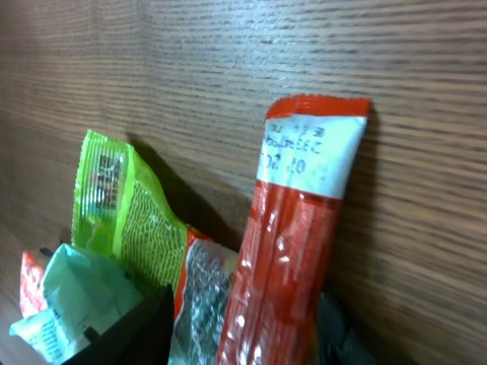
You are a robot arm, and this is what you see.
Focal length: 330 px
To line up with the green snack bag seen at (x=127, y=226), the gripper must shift left.
